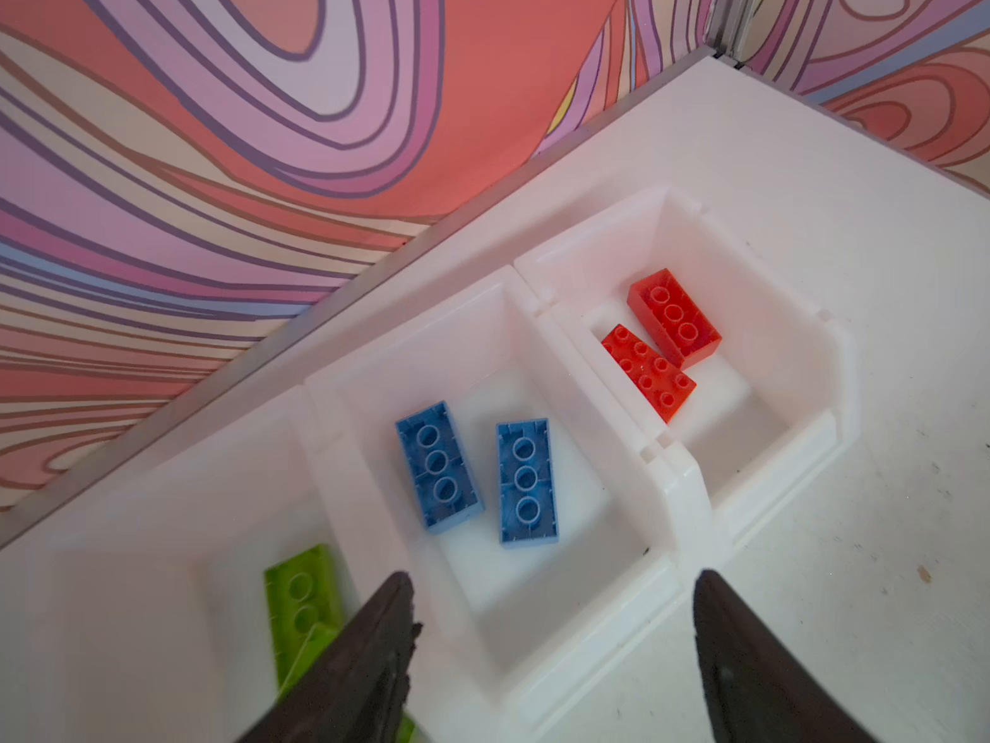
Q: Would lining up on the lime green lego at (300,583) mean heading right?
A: No
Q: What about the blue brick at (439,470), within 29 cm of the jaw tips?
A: Yes
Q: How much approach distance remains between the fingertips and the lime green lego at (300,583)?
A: 9.2 cm
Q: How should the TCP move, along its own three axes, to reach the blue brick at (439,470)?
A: Left by 6.4 cm / down by 7.7 cm / forward by 13.1 cm
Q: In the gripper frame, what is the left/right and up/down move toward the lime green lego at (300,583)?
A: Left by 13.4 cm / down by 11.5 cm
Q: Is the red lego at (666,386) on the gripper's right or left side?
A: Right
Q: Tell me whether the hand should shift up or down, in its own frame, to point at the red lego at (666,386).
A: Down
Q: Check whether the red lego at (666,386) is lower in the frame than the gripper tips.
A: No
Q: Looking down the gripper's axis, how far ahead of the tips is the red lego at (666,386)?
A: 17.2 cm
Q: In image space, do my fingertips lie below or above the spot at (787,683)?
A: Above
